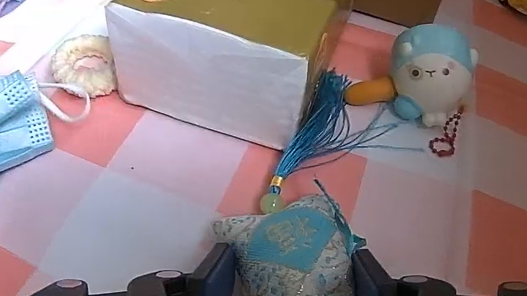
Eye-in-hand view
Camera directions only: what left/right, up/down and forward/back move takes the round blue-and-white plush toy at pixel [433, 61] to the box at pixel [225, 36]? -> 9.7 centimetres to the left, 0.1 centimetres up, 4.3 centimetres back
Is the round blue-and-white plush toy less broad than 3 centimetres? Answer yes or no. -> no
